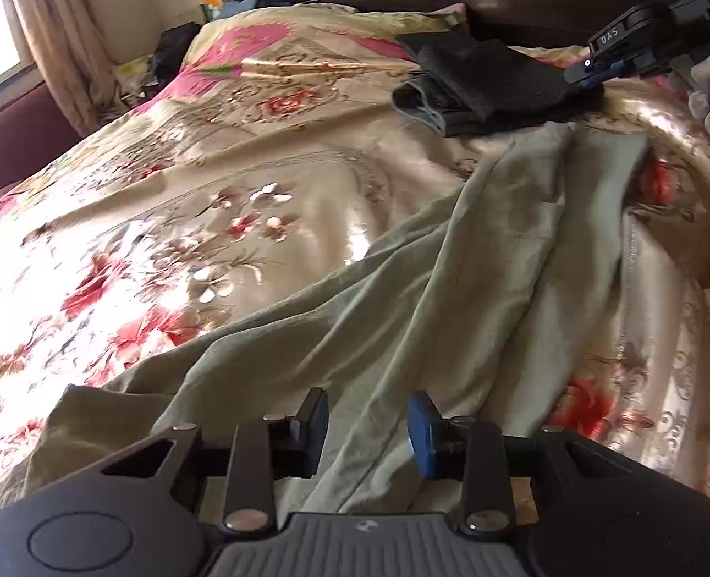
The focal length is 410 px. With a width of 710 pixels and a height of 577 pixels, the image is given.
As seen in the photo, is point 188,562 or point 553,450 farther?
point 553,450

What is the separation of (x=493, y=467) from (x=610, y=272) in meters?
0.239

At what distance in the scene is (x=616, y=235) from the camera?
0.869ft

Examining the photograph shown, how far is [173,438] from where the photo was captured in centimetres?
8.4

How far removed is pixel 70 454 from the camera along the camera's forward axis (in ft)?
0.559

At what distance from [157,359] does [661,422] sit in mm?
288

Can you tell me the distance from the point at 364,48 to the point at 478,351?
0.703 metres

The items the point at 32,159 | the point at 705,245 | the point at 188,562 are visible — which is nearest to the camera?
the point at 188,562

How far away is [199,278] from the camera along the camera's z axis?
13.18 inches

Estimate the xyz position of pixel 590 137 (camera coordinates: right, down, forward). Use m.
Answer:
(0.252, -0.166, 0.368)

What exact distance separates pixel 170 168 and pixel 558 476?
0.611 m

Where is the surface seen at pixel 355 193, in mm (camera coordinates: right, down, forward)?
(0, -88, 373)

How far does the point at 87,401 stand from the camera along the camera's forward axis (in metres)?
0.200

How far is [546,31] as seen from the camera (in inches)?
28.41

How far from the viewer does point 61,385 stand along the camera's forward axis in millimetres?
266

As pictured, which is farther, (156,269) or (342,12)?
(342,12)

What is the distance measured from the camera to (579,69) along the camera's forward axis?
0.298 metres

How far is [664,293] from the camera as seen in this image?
194 millimetres

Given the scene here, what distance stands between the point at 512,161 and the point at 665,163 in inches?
6.34

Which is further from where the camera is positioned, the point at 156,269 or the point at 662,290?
the point at 156,269

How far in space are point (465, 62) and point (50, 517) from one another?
614 mm

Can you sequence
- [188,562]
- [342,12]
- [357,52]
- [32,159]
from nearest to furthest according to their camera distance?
[188,562], [357,52], [342,12], [32,159]

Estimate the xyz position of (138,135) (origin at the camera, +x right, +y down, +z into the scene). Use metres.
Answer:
(-0.469, -0.333, 0.755)
